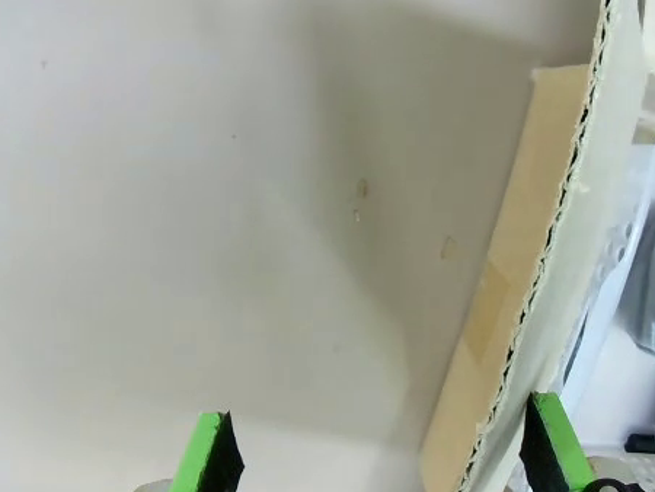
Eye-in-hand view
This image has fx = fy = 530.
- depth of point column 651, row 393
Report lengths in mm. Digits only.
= 313
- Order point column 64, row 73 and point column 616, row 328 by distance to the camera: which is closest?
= point column 64, row 73
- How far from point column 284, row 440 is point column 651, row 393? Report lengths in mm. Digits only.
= 256
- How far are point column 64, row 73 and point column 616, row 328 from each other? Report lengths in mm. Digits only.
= 362
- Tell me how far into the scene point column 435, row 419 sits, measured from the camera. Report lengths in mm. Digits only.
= 312
